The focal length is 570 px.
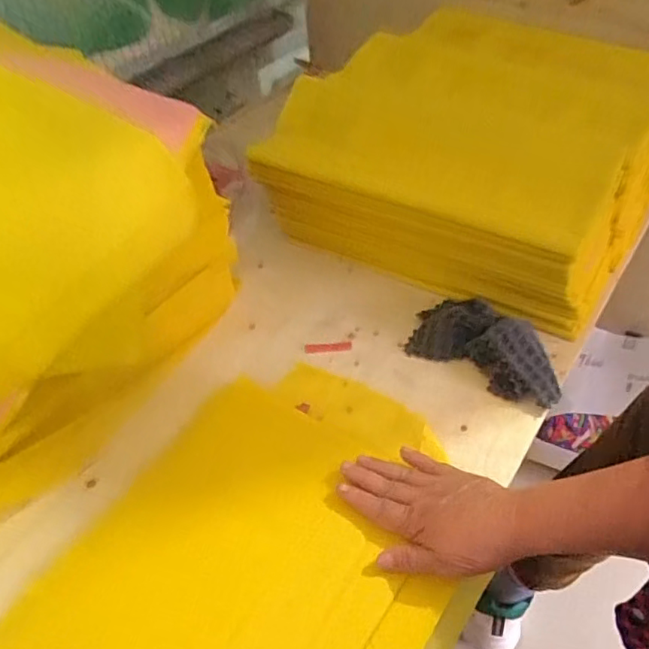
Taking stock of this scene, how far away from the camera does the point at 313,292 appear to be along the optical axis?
0.679 m

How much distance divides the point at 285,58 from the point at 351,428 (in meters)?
0.848

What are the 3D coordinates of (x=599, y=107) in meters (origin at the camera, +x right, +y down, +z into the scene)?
(0.346, -0.258, 0.711)

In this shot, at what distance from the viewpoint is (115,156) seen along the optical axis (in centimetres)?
48.1

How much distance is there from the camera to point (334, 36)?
1.117 meters

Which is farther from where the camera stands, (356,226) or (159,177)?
(356,226)

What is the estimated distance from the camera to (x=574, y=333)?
0.574 m

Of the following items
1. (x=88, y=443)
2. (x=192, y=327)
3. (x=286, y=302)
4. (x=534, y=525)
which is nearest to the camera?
(x=534, y=525)

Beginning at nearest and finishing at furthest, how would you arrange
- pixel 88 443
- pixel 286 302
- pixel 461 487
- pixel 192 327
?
pixel 461 487, pixel 88 443, pixel 192 327, pixel 286 302

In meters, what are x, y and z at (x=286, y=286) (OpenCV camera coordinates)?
(-0.034, -0.033, 0.685)

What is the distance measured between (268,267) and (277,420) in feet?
0.763

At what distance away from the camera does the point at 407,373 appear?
1.862ft

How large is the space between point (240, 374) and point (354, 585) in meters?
0.238

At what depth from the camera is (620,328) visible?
95.0 centimetres

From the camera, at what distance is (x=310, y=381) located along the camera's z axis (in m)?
0.568

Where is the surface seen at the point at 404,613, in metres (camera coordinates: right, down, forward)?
(0.060, 0.214, 0.386)

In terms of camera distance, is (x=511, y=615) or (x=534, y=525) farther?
(x=511, y=615)

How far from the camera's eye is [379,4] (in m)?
1.017

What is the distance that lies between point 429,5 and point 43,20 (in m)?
0.536

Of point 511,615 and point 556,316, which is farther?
point 511,615

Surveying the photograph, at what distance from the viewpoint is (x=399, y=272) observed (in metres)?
0.667

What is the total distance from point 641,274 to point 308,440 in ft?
2.300

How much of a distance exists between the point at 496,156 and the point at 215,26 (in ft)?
1.659
